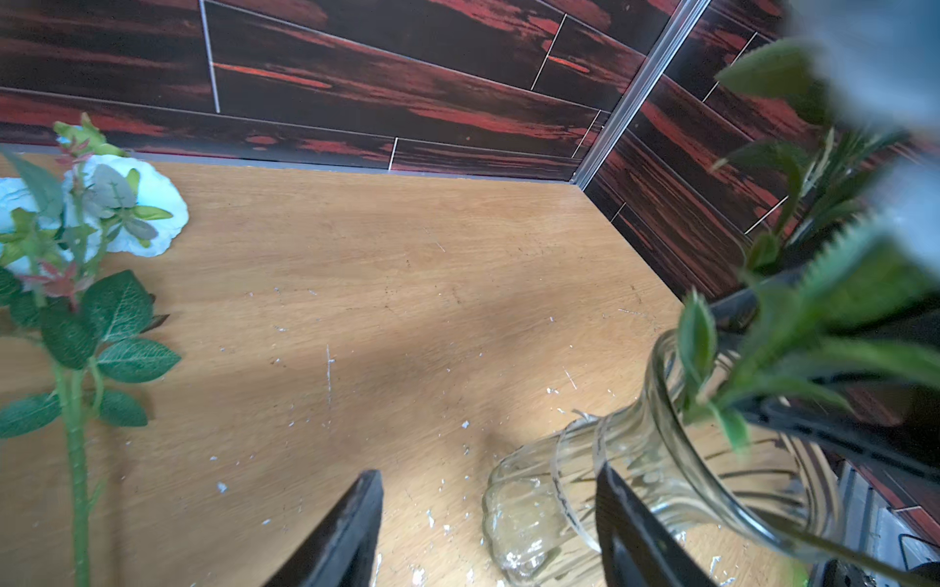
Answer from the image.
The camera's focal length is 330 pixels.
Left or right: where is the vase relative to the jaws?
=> Right, I think.
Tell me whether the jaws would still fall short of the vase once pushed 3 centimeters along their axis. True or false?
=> true
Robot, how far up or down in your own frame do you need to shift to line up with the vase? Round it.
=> Move 14 centimeters down.
